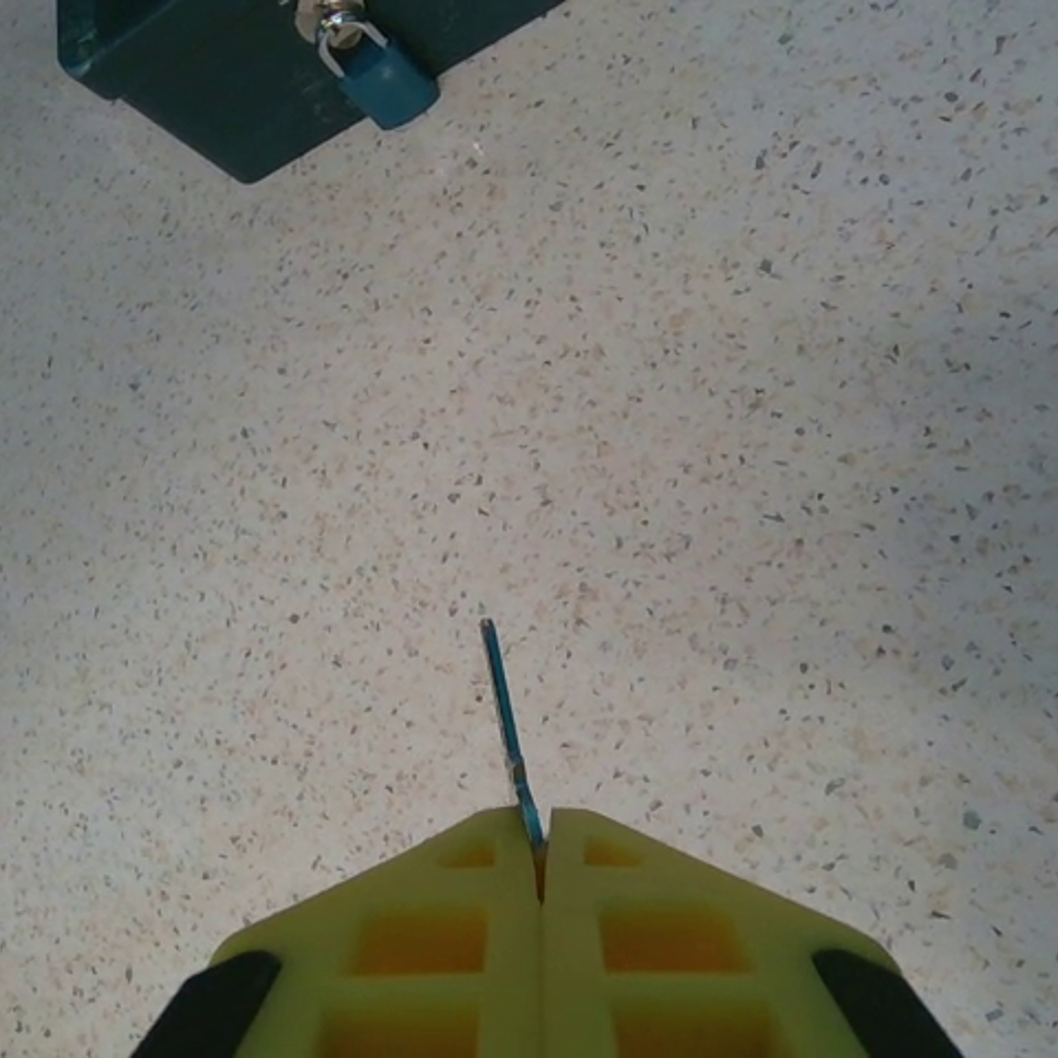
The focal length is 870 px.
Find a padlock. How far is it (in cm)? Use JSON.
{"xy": [378, 76], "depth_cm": 28.3}
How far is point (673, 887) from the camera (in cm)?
7.3
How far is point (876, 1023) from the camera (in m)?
0.06
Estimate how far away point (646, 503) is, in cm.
23.4
